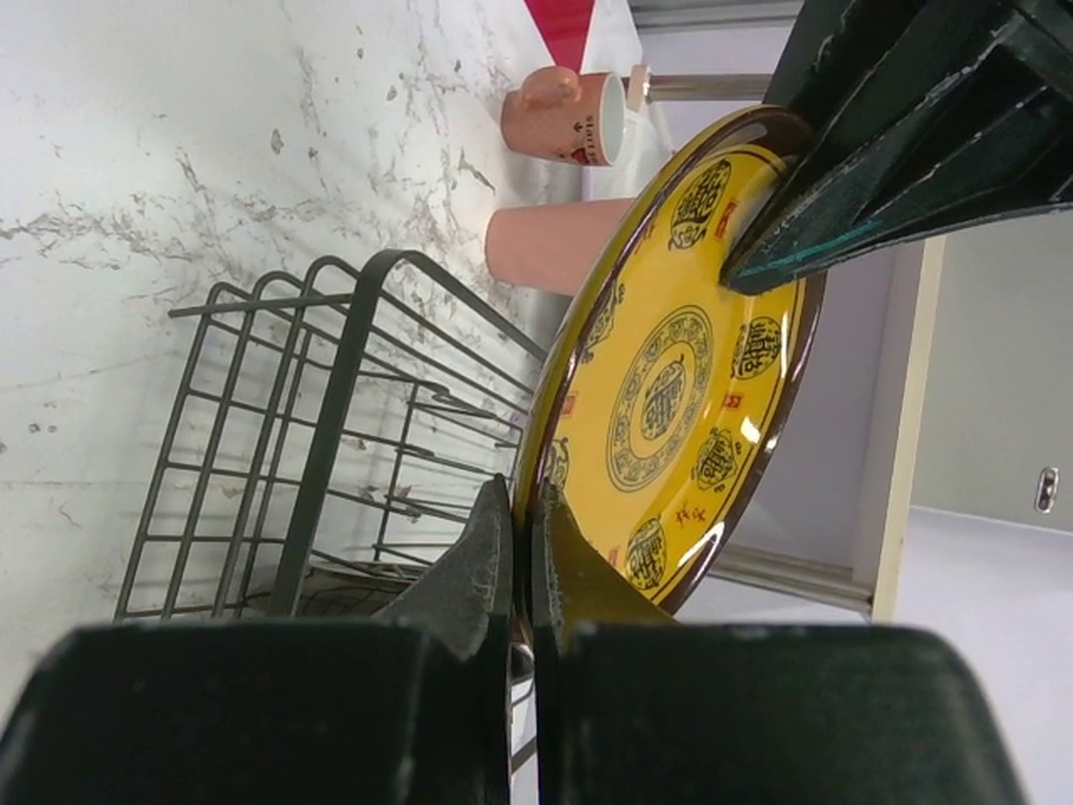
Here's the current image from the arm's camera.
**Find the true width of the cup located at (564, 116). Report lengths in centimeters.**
Around 6.4 centimeters.

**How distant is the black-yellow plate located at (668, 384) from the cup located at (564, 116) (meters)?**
Around 0.369 meters.

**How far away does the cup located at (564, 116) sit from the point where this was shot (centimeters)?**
Around 49.2 centimeters.

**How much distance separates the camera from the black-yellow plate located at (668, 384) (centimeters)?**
Around 19.0 centimeters.

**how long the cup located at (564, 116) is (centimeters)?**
Around 9.8 centimeters.

